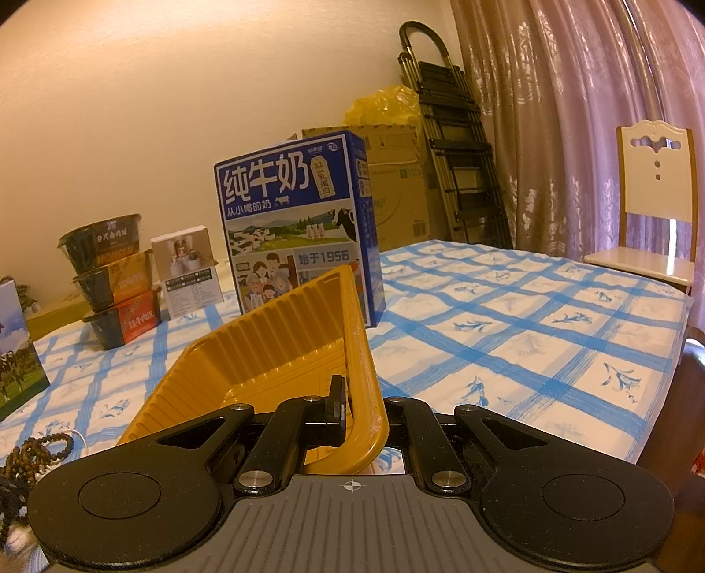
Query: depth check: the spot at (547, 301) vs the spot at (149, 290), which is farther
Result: spot at (149, 290)
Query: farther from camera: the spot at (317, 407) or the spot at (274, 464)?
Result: spot at (317, 407)
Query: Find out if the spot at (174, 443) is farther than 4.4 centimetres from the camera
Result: Yes
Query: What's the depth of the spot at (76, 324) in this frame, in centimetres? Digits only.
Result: 68.8
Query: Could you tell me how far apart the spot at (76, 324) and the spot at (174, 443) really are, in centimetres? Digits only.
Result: 96.3
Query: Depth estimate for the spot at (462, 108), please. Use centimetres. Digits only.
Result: 150.6
